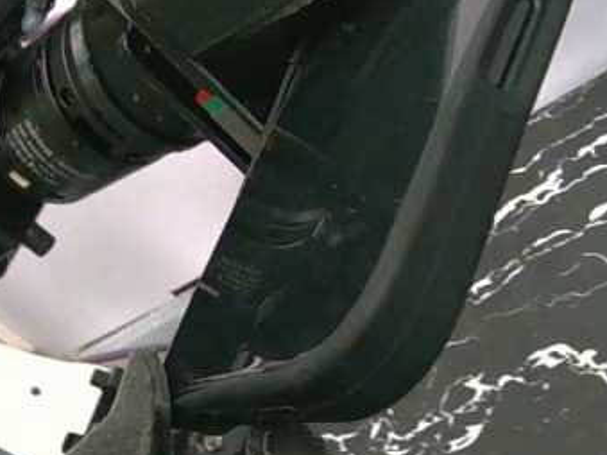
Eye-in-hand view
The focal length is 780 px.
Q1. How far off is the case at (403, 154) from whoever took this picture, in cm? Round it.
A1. 12 cm from the camera.

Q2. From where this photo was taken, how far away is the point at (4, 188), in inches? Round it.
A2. Looks like 11 in.

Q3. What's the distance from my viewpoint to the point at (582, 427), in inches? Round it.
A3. Maybe 18 in.

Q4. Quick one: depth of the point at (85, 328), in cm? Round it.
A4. Somewhere near 82 cm.

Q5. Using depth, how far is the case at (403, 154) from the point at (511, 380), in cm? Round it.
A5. Around 41 cm.

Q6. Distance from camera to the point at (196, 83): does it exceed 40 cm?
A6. No

